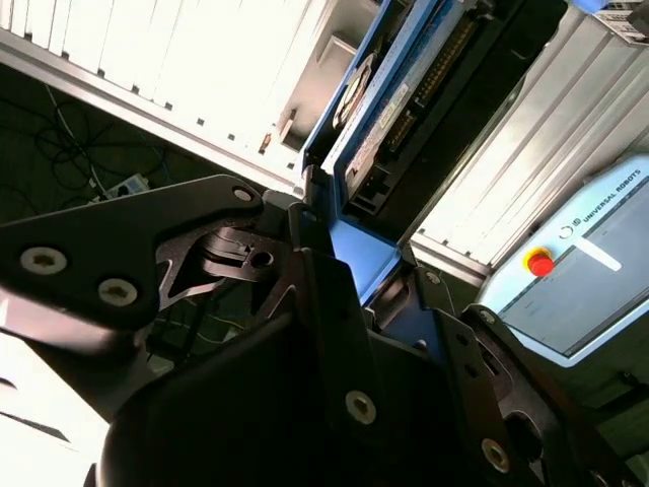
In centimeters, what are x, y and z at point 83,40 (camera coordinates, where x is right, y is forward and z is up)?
(-26.1, 43.2, 21.9)

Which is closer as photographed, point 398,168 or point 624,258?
point 398,168

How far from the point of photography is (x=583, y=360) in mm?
1812

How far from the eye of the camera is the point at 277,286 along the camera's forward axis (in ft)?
0.332

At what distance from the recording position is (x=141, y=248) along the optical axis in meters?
0.077

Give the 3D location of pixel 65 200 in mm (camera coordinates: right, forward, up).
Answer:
(-928, 1431, 148)

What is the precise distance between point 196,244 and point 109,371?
1.69 inches

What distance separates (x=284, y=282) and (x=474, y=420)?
0.051 metres

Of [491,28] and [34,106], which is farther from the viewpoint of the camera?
[34,106]

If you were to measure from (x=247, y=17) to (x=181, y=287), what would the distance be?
0.405 metres

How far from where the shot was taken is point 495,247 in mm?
557

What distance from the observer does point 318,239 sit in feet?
0.359

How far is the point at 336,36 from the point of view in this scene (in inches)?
15.42

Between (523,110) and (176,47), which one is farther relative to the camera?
(523,110)

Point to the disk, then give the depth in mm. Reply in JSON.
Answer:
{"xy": [406, 91], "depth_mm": 122}

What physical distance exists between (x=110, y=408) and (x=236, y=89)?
448 mm

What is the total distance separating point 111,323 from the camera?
6.3 centimetres

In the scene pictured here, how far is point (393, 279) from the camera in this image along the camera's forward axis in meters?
0.136
